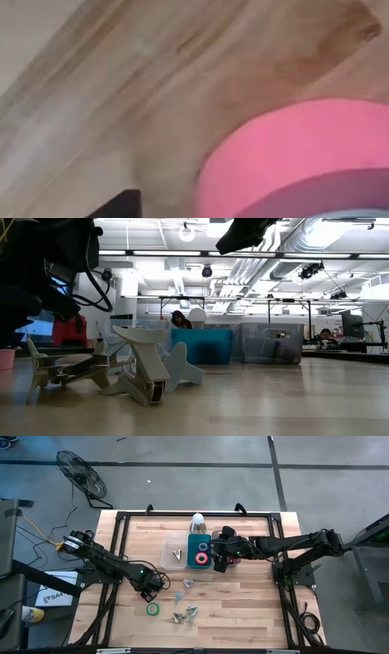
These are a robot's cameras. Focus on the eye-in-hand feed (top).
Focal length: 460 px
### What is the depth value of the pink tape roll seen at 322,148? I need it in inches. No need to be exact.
3

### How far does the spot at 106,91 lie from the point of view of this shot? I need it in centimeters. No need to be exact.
10

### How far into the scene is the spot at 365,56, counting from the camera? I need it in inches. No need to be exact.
4

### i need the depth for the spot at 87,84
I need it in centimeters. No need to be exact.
10

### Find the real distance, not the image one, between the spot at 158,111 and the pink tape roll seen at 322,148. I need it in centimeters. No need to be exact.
4

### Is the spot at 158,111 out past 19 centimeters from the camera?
no

